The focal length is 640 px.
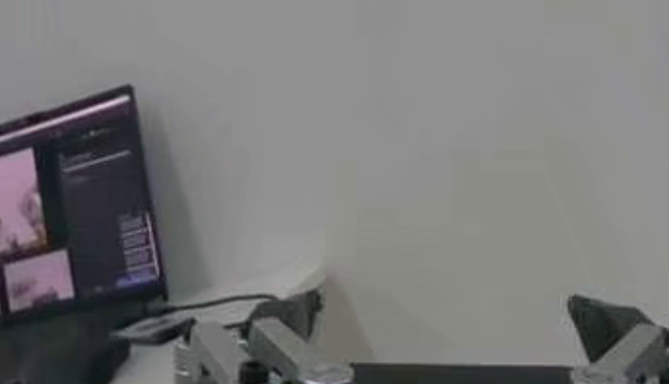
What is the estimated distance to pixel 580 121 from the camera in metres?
0.628

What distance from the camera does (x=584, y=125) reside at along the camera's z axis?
0.627m

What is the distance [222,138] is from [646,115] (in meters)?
0.481

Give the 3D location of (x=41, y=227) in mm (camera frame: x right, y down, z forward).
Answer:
(-360, 43, 854)

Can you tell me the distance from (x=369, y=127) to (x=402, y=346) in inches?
9.78

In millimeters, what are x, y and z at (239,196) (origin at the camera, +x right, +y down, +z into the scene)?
(-110, 4, 783)

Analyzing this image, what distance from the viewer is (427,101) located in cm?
68.6

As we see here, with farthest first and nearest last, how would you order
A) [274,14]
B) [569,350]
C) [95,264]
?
1. [95,264]
2. [274,14]
3. [569,350]

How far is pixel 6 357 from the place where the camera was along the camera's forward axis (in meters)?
0.685

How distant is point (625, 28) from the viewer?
601 mm

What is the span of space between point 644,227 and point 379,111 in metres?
0.307

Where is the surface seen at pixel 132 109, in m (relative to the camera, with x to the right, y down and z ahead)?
(-0.238, -0.100, 0.796)

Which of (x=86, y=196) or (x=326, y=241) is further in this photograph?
(x=86, y=196)

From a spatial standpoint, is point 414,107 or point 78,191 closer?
point 414,107

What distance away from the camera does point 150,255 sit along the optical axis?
31.21 inches

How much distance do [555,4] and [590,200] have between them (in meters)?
0.206

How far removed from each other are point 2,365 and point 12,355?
0.028 metres

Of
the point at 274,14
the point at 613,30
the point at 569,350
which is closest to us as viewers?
the point at 613,30

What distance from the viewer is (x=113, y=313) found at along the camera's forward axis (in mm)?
769

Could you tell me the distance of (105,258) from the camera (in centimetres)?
81.6

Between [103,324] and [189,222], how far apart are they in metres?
0.158

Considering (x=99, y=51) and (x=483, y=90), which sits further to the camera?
(x=99, y=51)

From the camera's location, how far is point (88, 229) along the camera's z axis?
82.6 cm
